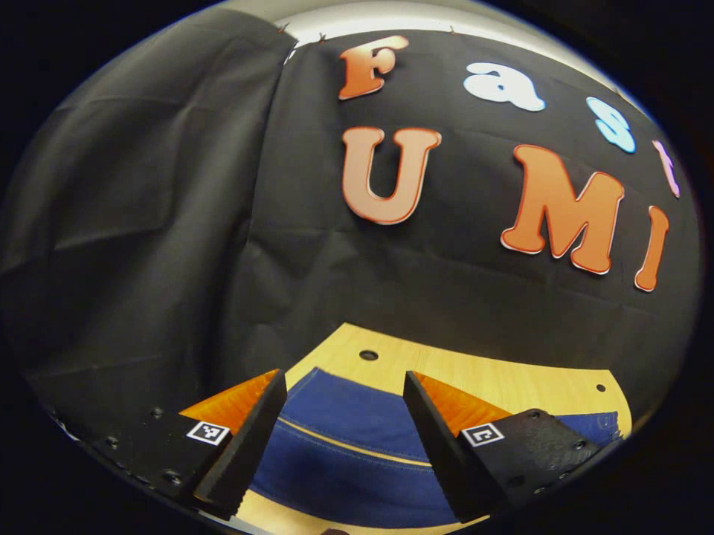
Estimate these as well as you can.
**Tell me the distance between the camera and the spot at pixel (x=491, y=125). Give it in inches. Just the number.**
17.7

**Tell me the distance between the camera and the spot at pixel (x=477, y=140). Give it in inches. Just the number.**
19.1

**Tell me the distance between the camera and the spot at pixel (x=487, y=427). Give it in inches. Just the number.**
2.5

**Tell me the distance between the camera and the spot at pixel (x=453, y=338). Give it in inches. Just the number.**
27.8

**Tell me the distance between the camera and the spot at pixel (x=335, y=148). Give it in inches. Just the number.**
27.1

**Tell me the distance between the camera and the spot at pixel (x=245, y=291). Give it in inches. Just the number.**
30.7

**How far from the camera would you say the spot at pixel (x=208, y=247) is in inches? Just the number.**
24.5

